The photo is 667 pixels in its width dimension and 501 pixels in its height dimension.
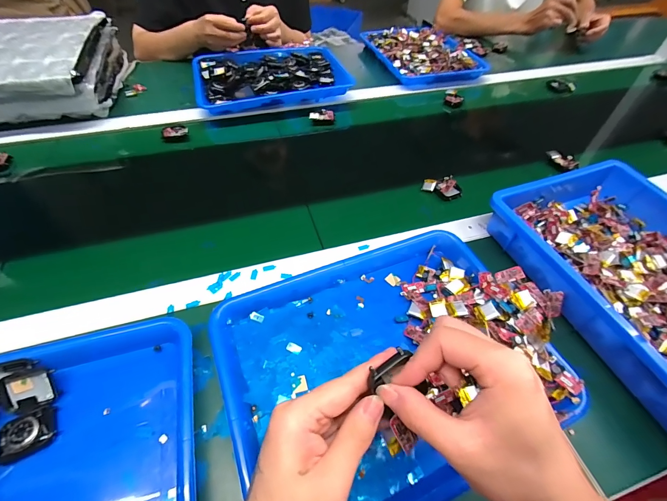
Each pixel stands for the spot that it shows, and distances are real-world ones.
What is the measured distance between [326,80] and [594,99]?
0.913m

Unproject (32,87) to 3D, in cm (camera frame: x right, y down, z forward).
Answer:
(-50.9, -27.4, 53.5)

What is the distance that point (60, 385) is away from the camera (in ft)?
1.014

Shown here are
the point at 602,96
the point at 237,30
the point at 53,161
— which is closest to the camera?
the point at 53,161

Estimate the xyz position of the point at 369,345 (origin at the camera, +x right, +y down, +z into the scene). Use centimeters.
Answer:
(4.1, 10.6, 35.6)

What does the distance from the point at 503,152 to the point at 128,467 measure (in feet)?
4.699

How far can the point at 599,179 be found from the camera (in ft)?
1.614

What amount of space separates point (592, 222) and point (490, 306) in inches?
9.96

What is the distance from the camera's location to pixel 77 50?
58.5 centimetres

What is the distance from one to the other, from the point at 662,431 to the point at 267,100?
74.6cm

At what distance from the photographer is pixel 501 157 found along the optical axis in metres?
1.273

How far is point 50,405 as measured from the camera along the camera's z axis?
0.300 m

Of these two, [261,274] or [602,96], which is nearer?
[261,274]

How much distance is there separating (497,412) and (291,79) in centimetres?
69.7

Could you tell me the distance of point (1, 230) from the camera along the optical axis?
726mm

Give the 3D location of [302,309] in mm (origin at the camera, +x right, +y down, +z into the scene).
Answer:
(-37, 71, 380)

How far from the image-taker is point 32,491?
0.884ft

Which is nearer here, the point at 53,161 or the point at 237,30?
the point at 53,161

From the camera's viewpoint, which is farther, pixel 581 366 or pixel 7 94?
pixel 7 94

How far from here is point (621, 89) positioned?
38.30 inches

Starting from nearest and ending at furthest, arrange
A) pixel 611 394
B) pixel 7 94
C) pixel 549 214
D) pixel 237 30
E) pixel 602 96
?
1. pixel 611 394
2. pixel 549 214
3. pixel 7 94
4. pixel 237 30
5. pixel 602 96

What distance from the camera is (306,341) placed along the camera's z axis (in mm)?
353

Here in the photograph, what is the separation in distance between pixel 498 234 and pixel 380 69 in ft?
2.039
